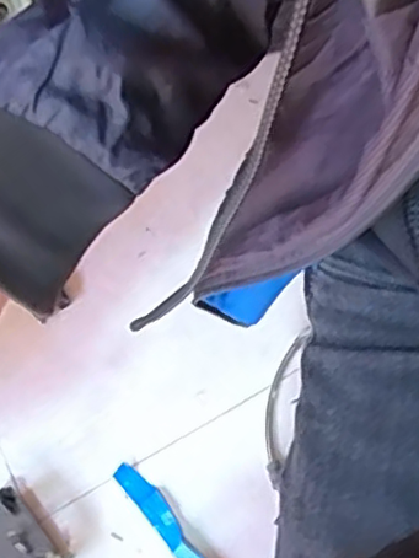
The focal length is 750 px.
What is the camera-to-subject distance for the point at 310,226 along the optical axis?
1.252 feet

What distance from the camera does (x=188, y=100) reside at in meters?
0.364

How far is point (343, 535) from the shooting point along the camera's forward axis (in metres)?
0.355

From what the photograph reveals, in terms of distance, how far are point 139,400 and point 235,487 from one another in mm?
143

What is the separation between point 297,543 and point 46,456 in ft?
1.625

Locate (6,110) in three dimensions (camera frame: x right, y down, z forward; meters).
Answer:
(-0.088, -0.073, 0.325)

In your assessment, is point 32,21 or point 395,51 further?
point 32,21

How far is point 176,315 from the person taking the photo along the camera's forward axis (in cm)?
87.8

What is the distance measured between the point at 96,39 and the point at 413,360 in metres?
0.214

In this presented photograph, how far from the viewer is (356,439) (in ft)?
1.223

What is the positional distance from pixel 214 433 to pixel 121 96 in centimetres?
55.3

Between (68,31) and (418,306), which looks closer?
(68,31)

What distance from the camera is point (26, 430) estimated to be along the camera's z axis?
82.3 centimetres

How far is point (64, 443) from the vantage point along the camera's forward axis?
819 mm

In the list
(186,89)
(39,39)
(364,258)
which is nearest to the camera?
(39,39)

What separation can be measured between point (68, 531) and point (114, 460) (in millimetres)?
83

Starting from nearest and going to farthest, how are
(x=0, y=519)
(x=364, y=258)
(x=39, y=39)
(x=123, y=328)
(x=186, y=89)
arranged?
(x=39, y=39), (x=186, y=89), (x=364, y=258), (x=0, y=519), (x=123, y=328)

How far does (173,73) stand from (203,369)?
1.796 ft

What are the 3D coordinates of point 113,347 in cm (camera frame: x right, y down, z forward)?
(-10.9, 7.7, 86.5)

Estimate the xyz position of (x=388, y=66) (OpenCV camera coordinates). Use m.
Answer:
(0.067, -0.079, 0.270)

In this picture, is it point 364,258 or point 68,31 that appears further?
point 364,258

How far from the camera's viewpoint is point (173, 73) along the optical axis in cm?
34.4

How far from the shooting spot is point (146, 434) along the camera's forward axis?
82.4 cm
